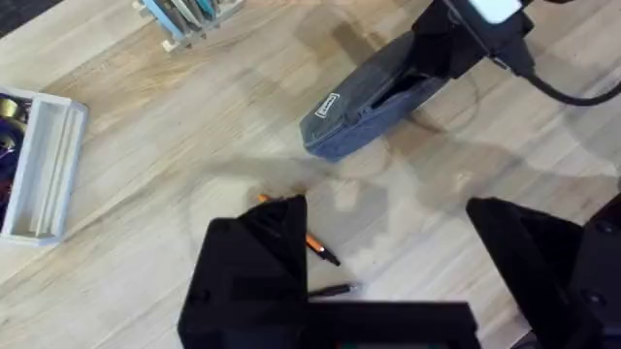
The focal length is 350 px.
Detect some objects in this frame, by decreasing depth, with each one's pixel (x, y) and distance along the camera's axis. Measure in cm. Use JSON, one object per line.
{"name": "black pen", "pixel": [331, 291], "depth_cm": 48.7}
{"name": "orange pen", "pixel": [314, 244], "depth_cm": 48.4}
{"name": "white rack", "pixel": [36, 212], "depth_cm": 44.6}

